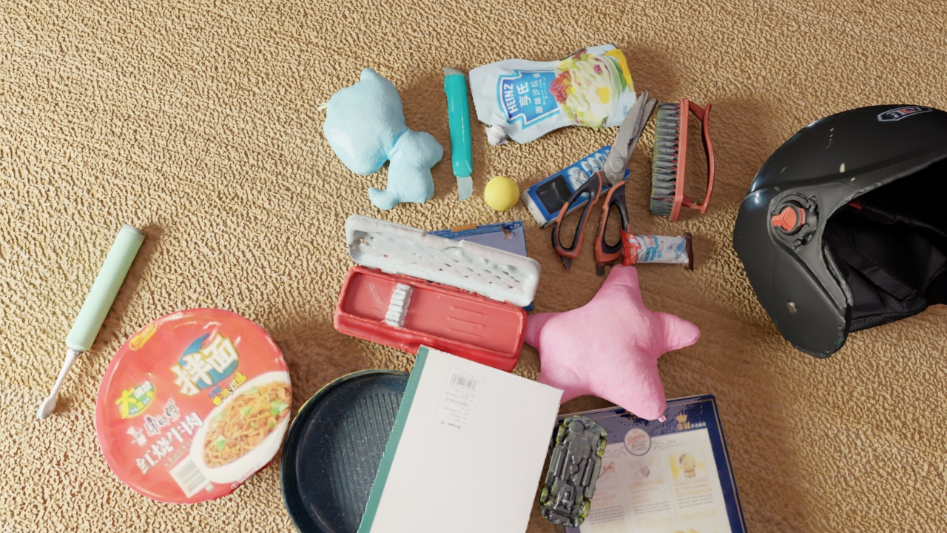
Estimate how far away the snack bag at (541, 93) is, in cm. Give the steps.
Opposite edges: (474, 107), (631, 77)
True size across the line of sight ≈ 19.3 cm
Size in pixels = sqrt((631 - 474)^2 + (107 - 77)^2) = 160 px
Focal length ≈ 680 px
Depth = focal length * true size / size in pixels = 680 * 19.3 / 160 = 82.0 cm
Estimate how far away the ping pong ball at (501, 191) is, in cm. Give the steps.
Opposite edges: (483, 193), (519, 193)
True size across the line of sight ≈ 4.2 cm
Size in pixels = 519 - 483 = 36 px
Depth = focal length * true size / size in pixels = 680 * 4.2 / 36 = 79.3 cm
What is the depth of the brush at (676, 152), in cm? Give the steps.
Opposite edges: (683, 99), (676, 221)
True size across the line of sight ≈ 14.2 cm
Size in pixels = sqrt((683 - 676)^2 + (221 - 99)^2) = 122 px
Depth = focal length * true size / size in pixels = 680 * 14.2 / 122 = 79.1 cm
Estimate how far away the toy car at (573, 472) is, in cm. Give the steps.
Opposite edges: (587, 417), (559, 525)
True size across the line of sight ≈ 10.8 cm
Size in pixels = sqrt((587 - 559)^2 + (525 - 417)^2) = 112 px
Depth = focal length * true size / size in pixels = 680 * 10.8 / 112 = 65.6 cm
